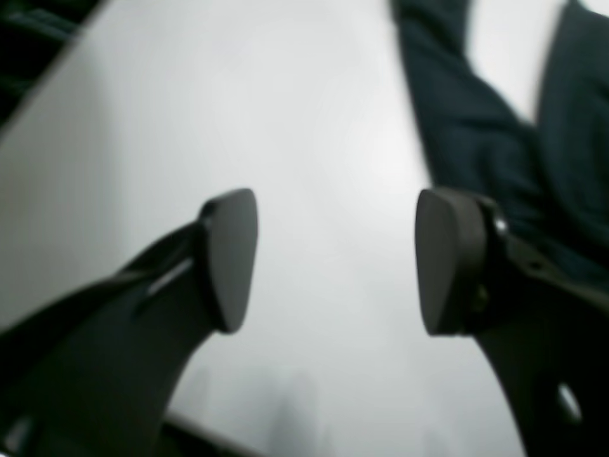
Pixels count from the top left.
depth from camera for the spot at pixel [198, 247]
It's roughly 8.3 cm from the lens.
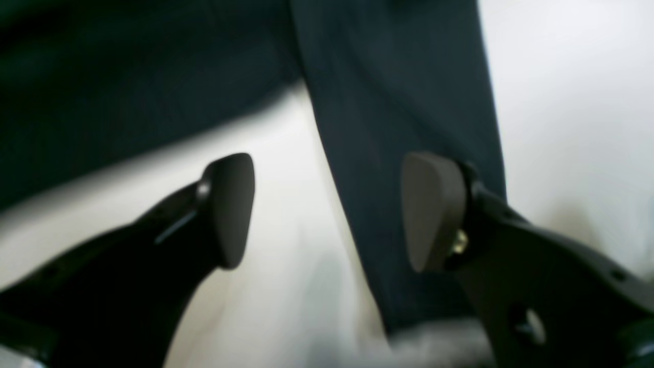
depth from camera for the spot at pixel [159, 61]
It's roughly 18.1 cm from the lens.
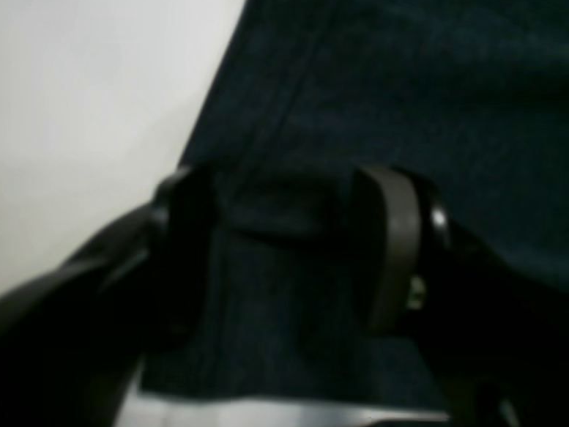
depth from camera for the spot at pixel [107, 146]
It's roughly 12.4 cm from the lens.
